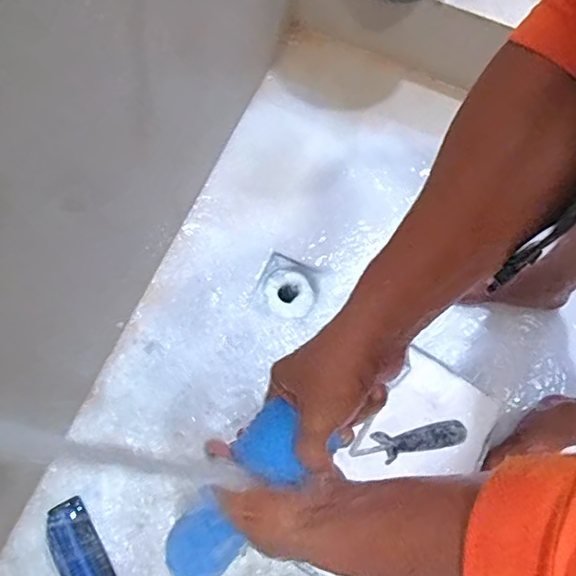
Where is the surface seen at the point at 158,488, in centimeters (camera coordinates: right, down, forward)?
(-19.2, 29.7, 79.6)

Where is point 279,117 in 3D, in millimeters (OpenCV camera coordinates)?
(-16, -333, 1045)

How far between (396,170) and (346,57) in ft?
0.903

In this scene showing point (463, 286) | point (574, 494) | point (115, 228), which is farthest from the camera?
point (115, 228)

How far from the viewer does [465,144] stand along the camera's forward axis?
32.5 cm

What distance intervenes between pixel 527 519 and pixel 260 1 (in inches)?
36.46

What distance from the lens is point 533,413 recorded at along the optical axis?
812mm

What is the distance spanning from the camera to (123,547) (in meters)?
0.757

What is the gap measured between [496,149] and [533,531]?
0.202m

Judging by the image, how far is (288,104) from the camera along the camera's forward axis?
106.4 centimetres

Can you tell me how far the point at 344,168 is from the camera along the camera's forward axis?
1.015 metres

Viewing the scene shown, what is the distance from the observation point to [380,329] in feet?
1.149

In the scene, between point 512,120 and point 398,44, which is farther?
point 398,44

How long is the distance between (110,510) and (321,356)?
22.72 inches

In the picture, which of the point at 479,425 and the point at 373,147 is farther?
the point at 373,147

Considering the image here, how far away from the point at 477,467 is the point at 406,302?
0.536m

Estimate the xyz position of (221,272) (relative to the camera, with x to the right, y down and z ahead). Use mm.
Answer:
(-113, -26, 915)

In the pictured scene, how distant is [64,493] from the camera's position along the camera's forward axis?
779 millimetres

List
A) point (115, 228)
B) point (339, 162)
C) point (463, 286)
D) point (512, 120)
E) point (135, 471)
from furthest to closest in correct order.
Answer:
1. point (339, 162)
2. point (115, 228)
3. point (135, 471)
4. point (463, 286)
5. point (512, 120)

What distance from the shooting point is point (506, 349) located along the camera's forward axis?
896mm

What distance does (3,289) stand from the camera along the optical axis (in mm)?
846

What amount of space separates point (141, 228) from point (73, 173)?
154 mm

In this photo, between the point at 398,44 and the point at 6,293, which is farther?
the point at 398,44
